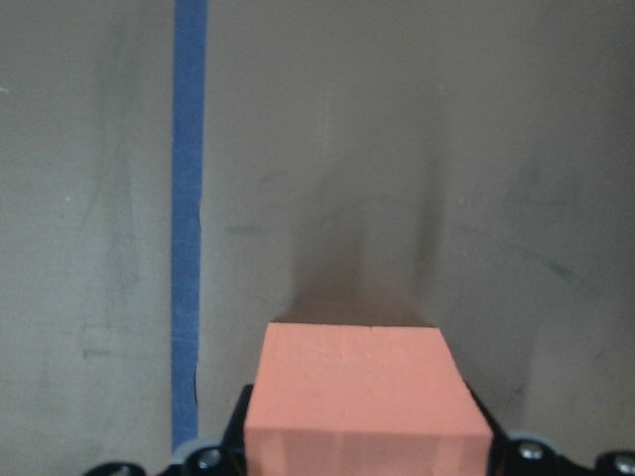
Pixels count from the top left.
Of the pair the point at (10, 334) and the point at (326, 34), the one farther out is the point at (10, 334).
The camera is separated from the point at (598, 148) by 15 centimetres.
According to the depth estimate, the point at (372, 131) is 15 centimetres from the camera.
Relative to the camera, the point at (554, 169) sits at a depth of 15 centimetres.
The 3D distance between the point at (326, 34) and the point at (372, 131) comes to 3 centimetres.
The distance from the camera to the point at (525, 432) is 18 centimetres.
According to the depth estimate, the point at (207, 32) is 14 centimetres from the camera.
